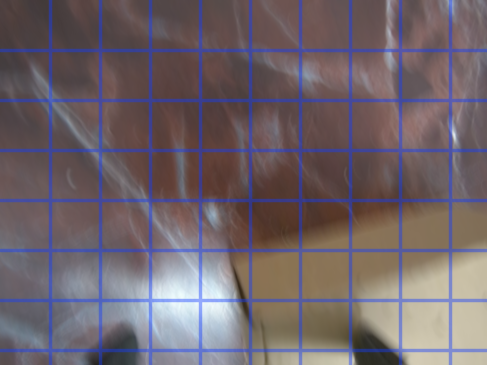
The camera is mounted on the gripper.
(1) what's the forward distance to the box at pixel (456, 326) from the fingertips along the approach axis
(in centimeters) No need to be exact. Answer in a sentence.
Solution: Only counting the approach direction, the box at pixel (456, 326) is forward of the fingertip plane by 1 cm.
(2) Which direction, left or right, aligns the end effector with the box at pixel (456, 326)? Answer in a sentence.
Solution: With the gripper as reference, the box at pixel (456, 326) sits to the right.
